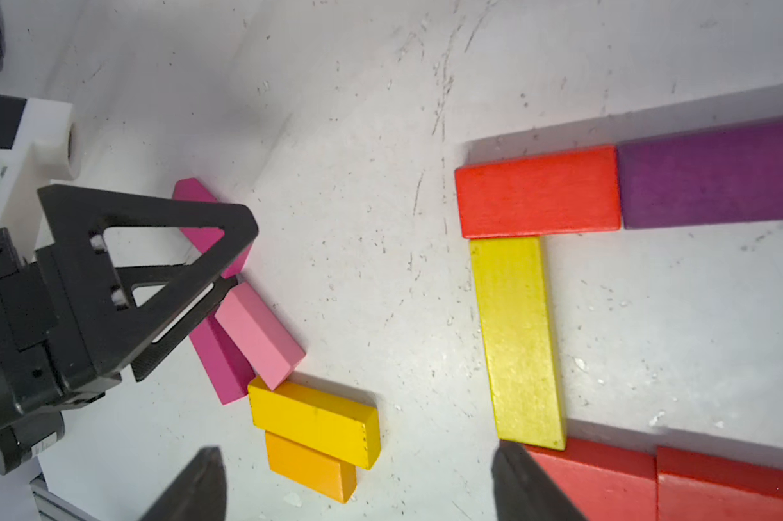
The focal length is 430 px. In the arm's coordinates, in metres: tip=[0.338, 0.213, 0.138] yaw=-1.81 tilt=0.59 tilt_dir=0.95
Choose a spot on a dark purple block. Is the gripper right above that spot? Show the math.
Dark purple block: pixel (739, 171)
Spot straight below the gripper: (493, 293)
Error right in the picture ≈ 0.072 m
Error up in the picture ≈ 0.055 m
Picture right, in the arm's axes = (cos(yaw), sin(yaw)) = (cos(-1.81), sin(-1.81)) = (-0.237, -0.972)
Picture up, in the arm's axes = (-sin(yaw), cos(yaw)) = (0.972, -0.237)
Move = error right * picture right + error up * picture up = 0.072 * (-0.237, -0.972) + 0.055 * (0.972, -0.237) = (0.036, -0.083) m
Target = tip + move = (0.338, 0.213) + (0.036, -0.083) = (0.374, 0.130) m
Distance to move = sqrt(0.036^2 + (-0.083)^2) = 0.090 m
Lined up (within 0.02 m)? 0.090 >= 0.02, so no
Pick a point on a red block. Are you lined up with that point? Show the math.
Red block: pixel (537, 191)
Spot straight below the gripper: (493, 293)
Error right in the picture ≈ 0.013 m
Error up in the picture ≈ 0.042 m
Picture right, in the arm's axes = (cos(yaw), sin(yaw)) = (cos(-1.81), sin(-1.81)) = (-0.237, -0.972)
Picture up, in the arm's axes = (-sin(yaw), cos(yaw)) = (0.972, -0.237)
Move = error right * picture right + error up * picture up = 0.013 * (-0.237, -0.972) + 0.042 * (0.972, -0.237) = (0.038, -0.023) m
Target = tip + move = (0.338, 0.213) + (0.038, -0.023) = (0.376, 0.190) m
Distance to move = sqrt(0.038^2 + (-0.023)^2) = 0.044 m
Lined up (within 0.02 m)? 0.044 >= 0.02, so no
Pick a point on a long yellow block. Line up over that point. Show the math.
Long yellow block: pixel (519, 343)
Spot straight below the gripper: (493, 293)
Error right in the picture ≈ 0.012 m
Error up in the picture ≈ -0.019 m
Picture right, in the arm's axes = (cos(yaw), sin(yaw)) = (cos(-1.81), sin(-1.81)) = (-0.237, -0.972)
Picture up, in the arm's axes = (-sin(yaw), cos(yaw)) = (0.972, -0.237)
Move = error right * picture right + error up * picture up = 0.012 * (-0.237, -0.972) + (-0.019) * (0.972, -0.237) = (-0.021, -0.007) m
Target = tip + move = (0.338, 0.213) + (-0.021, -0.007) = (0.317, 0.206) m
Distance to move = sqrt((-0.021)^2 + (-0.007)^2) = 0.022 m
Lined up already (within 0.02 m)? 0.022 >= 0.02, so no
